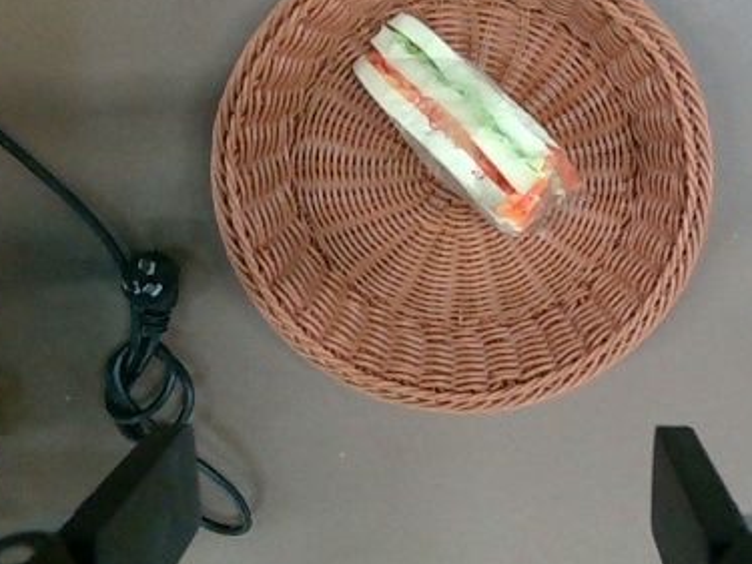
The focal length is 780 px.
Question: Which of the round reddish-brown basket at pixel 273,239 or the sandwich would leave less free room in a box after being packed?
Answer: the round reddish-brown basket

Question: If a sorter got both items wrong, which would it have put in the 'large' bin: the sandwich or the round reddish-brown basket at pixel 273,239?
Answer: the sandwich

